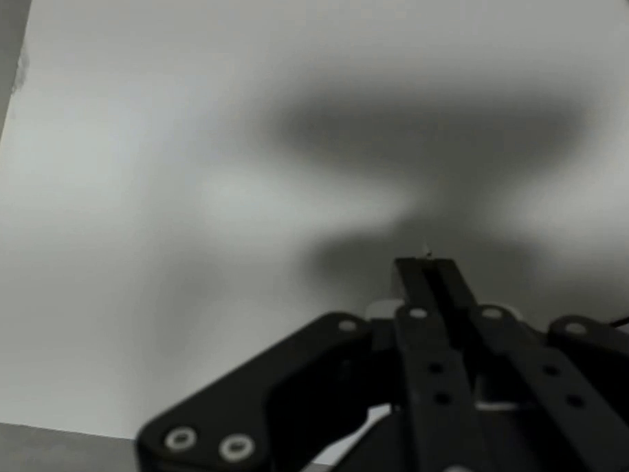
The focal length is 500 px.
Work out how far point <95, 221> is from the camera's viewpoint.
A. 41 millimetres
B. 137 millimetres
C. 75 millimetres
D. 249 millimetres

D. 249 millimetres

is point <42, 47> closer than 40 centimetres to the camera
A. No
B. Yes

B. Yes

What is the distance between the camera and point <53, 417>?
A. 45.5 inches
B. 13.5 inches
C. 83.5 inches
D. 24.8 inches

B. 13.5 inches

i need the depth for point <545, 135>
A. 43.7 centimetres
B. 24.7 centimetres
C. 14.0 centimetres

B. 24.7 centimetres

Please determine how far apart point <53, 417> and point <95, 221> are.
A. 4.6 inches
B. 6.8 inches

B. 6.8 inches

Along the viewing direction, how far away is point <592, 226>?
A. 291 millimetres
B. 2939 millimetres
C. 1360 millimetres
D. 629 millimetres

A. 291 millimetres

